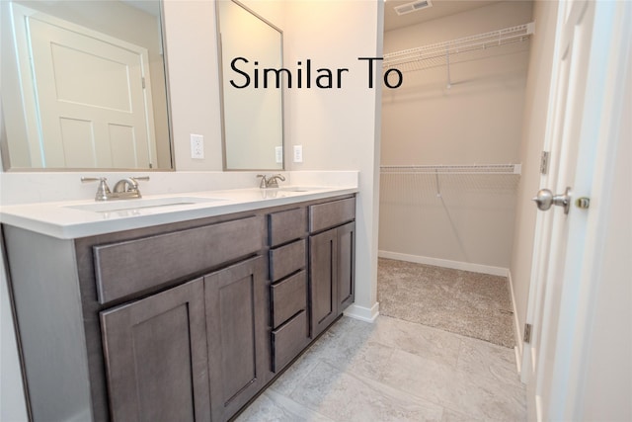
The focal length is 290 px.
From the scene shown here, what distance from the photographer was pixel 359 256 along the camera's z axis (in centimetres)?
197

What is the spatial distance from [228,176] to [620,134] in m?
1.60

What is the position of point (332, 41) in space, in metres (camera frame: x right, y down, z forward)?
(0.11, -1.10, 1.87)

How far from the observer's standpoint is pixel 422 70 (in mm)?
2869

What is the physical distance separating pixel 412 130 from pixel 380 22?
4.71ft

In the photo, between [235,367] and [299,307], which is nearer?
[235,367]

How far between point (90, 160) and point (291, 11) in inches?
63.5

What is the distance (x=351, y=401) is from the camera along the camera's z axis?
4.21 feet

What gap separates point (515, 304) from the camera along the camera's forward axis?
6.37 feet

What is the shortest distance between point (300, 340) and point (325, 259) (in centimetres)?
43

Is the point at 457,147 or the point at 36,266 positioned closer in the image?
the point at 36,266

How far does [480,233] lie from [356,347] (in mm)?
1837

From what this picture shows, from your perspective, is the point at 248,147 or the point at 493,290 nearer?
the point at 248,147

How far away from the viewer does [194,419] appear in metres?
0.93

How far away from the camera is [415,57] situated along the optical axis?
2.84 m

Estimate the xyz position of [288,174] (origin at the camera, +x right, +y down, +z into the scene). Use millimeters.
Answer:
(-201, -270, 2146)

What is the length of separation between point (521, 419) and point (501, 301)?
1207 mm

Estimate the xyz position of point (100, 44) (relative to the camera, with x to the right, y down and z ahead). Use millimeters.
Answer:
(-871, -670, 1171)

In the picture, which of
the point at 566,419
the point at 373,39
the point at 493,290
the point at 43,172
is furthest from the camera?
the point at 493,290

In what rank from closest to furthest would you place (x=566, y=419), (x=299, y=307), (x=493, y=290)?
(x=566, y=419) → (x=299, y=307) → (x=493, y=290)

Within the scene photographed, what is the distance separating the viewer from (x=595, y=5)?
58 cm

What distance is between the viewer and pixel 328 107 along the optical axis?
195cm

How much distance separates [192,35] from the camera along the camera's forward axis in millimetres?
1454
